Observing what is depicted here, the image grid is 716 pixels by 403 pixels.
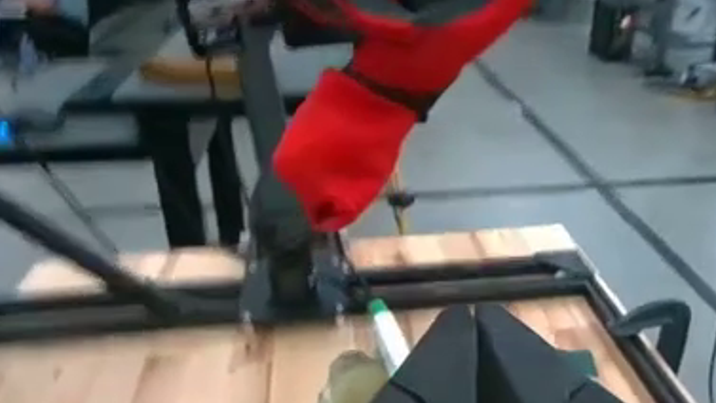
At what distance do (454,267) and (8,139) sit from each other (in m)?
0.829

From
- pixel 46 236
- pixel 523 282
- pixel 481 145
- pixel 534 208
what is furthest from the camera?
pixel 481 145

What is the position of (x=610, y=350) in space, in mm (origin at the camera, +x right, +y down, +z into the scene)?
(285, 168, 663)

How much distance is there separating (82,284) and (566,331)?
0.605 metres

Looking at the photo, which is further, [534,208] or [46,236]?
[534,208]

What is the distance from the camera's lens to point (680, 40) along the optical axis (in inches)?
199.24

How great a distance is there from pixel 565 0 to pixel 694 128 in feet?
10.622

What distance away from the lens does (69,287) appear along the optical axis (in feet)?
2.622

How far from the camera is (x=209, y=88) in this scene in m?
1.114

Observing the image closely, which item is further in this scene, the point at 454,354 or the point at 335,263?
the point at 335,263

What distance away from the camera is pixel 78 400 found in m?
0.639

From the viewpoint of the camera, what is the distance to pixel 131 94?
1121mm

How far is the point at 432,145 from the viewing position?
144.19 inches

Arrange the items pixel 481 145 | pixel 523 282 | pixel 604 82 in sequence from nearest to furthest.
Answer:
pixel 523 282 < pixel 481 145 < pixel 604 82

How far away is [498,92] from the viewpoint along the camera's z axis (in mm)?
4654

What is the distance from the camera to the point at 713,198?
9.532ft

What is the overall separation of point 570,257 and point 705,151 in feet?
10.519

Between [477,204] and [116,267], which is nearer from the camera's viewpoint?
[116,267]

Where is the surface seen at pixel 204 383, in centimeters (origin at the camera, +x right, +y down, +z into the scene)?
(-16.0, 19.1, 65.5)

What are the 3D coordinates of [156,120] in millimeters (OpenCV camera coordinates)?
(-359, -144, 1151)

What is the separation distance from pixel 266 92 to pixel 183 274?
0.978 ft

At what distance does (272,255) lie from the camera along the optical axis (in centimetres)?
72.1

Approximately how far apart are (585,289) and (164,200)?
81.9 cm
